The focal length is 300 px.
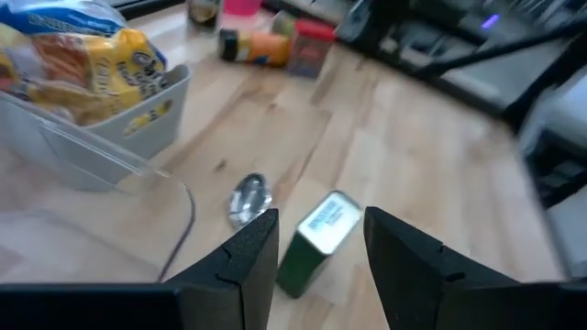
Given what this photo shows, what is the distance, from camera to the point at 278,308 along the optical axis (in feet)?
0.804

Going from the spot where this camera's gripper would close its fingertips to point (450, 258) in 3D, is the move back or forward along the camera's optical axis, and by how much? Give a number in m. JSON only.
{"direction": "back", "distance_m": 0.042}

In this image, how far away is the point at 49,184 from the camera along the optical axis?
25.6 cm

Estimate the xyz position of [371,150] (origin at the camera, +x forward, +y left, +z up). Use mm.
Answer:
(435, -110, 25)

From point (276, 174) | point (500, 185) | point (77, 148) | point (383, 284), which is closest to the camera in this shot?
point (383, 284)

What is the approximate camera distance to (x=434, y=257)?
0.068 m

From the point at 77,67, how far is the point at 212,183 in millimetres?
150

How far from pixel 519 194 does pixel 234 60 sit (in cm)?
51.1

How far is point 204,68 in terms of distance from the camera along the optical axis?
1.464 ft

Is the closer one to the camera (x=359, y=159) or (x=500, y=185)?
(x=359, y=159)

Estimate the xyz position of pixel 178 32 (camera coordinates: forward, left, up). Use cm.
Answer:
(49.2, 19.6, 22.6)

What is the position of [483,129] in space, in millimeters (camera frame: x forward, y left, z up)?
(603, -384, 78)

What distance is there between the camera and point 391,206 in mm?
368

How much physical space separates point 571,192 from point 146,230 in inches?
34.69

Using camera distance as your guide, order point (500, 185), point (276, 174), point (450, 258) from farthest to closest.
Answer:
point (500, 185)
point (276, 174)
point (450, 258)

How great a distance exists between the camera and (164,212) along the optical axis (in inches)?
10.71

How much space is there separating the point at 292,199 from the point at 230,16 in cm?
45.2

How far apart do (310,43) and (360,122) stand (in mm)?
149

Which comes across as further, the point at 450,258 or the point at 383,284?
the point at 383,284

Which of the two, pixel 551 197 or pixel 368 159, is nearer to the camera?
pixel 368 159

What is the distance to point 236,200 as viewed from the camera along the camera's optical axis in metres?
0.288

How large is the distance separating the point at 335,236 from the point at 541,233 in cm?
39.3

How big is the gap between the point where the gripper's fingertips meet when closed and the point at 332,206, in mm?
124

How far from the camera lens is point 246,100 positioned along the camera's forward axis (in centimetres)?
42.5

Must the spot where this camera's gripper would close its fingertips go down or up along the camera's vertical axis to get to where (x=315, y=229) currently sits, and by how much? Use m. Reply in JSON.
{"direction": "down", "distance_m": 0.025}

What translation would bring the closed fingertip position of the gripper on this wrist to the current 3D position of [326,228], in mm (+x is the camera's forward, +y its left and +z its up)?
(107, -12, -25)

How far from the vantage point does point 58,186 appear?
25.7 cm
